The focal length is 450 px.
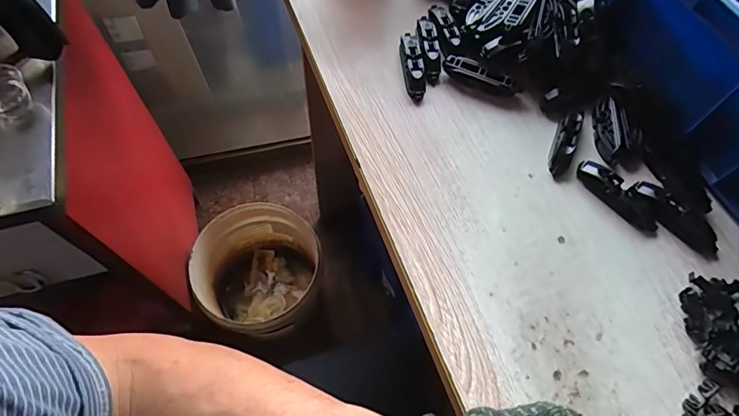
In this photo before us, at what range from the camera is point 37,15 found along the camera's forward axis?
43.7 cm

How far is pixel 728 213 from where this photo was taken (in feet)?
1.323

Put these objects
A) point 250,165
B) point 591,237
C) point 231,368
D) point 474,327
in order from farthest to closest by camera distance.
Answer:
point 250,165 > point 591,237 > point 474,327 > point 231,368

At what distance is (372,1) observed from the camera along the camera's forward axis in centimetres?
52.6

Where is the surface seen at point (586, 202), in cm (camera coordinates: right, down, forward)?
(19.7, -0.5, 40.6)

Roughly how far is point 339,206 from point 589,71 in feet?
2.488

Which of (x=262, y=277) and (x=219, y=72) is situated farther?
(x=219, y=72)

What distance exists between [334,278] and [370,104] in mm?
834

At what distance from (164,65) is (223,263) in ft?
1.698

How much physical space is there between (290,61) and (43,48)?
2.692ft

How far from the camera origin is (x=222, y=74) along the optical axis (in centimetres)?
130.7

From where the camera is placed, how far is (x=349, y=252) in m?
1.187

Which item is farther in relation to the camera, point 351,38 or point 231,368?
point 351,38

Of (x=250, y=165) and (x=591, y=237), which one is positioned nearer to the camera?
(x=591, y=237)

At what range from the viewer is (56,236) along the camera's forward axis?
48.3 centimetres

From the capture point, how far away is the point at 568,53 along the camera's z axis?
431 mm

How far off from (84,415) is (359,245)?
0.919 m

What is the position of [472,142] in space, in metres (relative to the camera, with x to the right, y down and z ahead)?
(0.099, -0.063, 0.431)

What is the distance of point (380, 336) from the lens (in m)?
1.230

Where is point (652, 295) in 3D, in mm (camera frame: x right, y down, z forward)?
(233, 72, 367)

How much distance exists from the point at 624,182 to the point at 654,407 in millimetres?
184

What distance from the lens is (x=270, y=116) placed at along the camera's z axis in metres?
1.411

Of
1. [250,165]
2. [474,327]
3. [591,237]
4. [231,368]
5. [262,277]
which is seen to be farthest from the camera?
[250,165]
